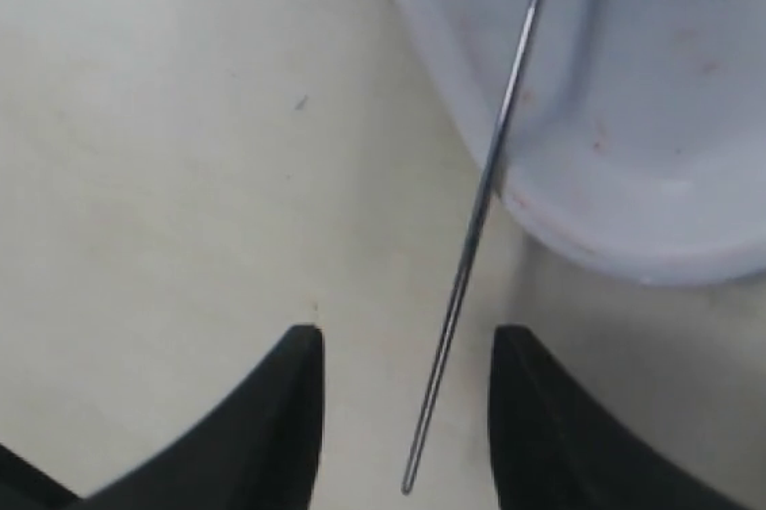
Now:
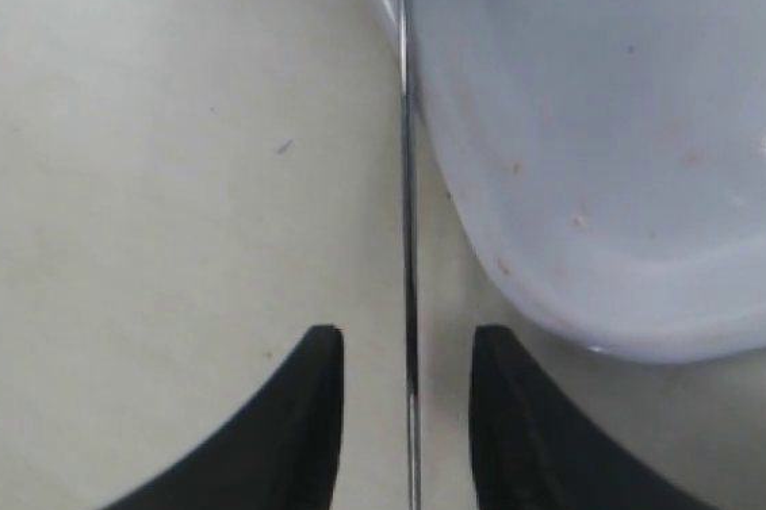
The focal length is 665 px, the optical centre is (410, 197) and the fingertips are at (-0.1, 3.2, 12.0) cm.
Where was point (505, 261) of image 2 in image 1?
[521, 195]
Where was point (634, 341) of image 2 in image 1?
[661, 264]
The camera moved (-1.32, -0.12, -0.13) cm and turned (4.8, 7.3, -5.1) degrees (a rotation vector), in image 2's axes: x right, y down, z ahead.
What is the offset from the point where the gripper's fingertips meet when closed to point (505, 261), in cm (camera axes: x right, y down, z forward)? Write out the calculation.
Match in image 1: (521, 195)
Lens distortion: small
Without the rotation = (521, 195) rotated by (-4.8, -7.3, 5.1) degrees = (433, 257)
Parallax in x = 433 - 505 = -72 px
Pixels from centre = 433 - 410 = 23 px
Depth = (focal length · move right - pixels from centre · move ahead) / parallax = (665 · (-1.32) - 23 · (-0.13)) / (-72) = (-877.8 - (-2.99)) / (-72) = -874.81 / (-72) = 12.2 cm
Right of the camera = (x - centre x) · depth / focal length = (505 - 410) · 12.2 / 665 = 1.7 cm
Down from the camera = (y - centre y) · depth / focal length = (261 - 197) · 12.2 / 665 = 1.2 cm
Offset = (right, down, depth) - fingertips = (1.7, 1.2, 12.2) - (-0.1, 3.2, 12.0) = (1.8, -2.0, 0.2) cm
Between the fingers? no
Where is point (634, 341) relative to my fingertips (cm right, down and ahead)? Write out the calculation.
Match in image 1: (661, 264)
Lens distortion: small
Without the rotation = (661, 264) rotated by (-4.8, -7.3, 5.1) degrees = (562, 335)
Parallax in x = 562 - 634 = -72 px
Pixels from centre = 562 - 410 = 152 px
Depth = (focal length · move right - pixels from centre · move ahead) / parallax = (665 · (-1.32) - 152 · (-0.13)) / (-72) = (-877.8 - (-19.76)) / (-72) = -858.04 / (-72) = 11.9 cm
Right of the camera = (x - centre x) · depth / focal length = (634 - 410) · 11.9 / 665 = 4.0 cm
Down from the camera = (y - centre y) · depth / focal length = (341 - 197) · 11.9 / 665 = 2.6 cm
Offset = (right, down, depth) - fingertips = (4.0, 2.6, 11.9) - (-0.1, 3.2, 12.0) = (4.1, -0.6, -0.1) cm
Between the fingers? maybe
